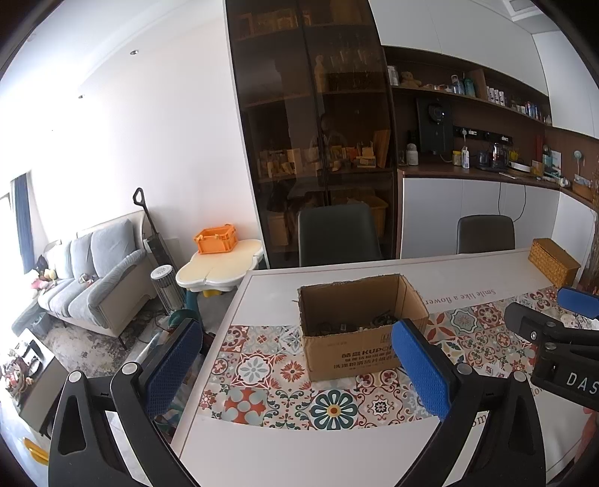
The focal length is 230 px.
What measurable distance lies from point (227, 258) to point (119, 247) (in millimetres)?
1184

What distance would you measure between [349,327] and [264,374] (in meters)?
0.226

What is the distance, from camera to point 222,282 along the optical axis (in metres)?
1.320

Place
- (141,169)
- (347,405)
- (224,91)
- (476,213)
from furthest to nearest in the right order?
1. (141,169)
2. (224,91)
3. (476,213)
4. (347,405)

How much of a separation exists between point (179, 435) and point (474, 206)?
1.632 m

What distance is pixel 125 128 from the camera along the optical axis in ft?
4.774

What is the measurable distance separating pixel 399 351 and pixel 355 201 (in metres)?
1.465

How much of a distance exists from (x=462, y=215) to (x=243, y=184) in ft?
4.957

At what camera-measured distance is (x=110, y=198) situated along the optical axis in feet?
5.889

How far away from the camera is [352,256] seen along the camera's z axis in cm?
110.2

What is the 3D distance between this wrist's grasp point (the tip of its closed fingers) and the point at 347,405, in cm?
36.9

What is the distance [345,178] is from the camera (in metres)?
1.368

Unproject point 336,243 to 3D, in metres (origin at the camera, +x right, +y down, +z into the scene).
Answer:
(0.190, -0.053, 1.103)

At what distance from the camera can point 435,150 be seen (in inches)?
49.44

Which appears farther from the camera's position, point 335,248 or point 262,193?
point 262,193

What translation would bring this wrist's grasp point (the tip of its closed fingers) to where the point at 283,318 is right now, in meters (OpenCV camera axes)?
(-0.039, 0.144, 0.502)

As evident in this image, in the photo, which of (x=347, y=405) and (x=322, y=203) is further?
(x=322, y=203)

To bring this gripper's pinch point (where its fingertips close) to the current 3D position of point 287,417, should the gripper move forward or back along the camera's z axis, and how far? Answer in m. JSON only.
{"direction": "forward", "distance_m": 0.236}

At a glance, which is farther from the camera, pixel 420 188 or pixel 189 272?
pixel 189 272

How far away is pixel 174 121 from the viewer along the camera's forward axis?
4.725 feet

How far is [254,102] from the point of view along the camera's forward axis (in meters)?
1.069

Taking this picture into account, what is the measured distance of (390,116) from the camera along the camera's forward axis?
101.5 cm

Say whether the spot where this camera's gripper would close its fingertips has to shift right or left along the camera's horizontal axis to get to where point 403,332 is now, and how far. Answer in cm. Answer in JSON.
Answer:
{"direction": "right", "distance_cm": 5.2}

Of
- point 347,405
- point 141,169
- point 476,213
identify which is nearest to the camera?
point 347,405

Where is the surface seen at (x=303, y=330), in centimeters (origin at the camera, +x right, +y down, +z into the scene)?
(1.0, 13.1, 38.7)

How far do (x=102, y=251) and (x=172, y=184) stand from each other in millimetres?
1066

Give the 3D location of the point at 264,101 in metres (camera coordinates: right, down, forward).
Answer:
(-0.178, -0.843, 1.056)
